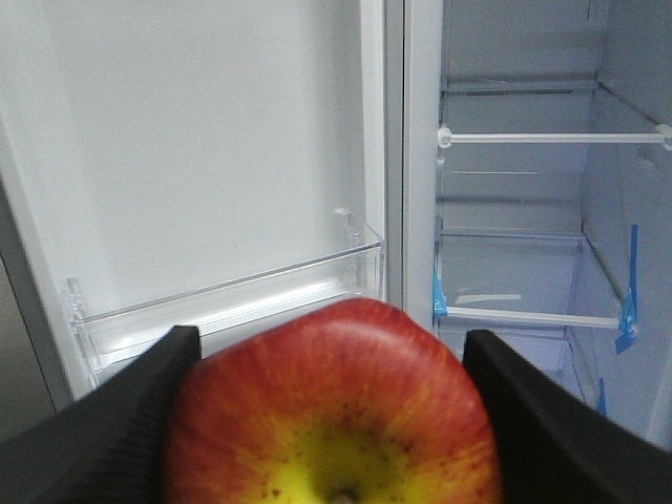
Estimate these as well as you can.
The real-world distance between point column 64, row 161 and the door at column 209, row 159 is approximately 112 mm.
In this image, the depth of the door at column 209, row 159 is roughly 452 mm.
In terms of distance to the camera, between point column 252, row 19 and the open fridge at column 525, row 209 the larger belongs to the open fridge at column 525, row 209.
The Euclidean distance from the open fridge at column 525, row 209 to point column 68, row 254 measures 877 mm.
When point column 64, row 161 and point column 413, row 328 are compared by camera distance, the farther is point column 64, row 161.
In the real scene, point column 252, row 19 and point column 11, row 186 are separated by 219 mm, point to point.
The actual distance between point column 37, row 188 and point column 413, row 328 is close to 376 mm.
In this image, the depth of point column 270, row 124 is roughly 463 mm.
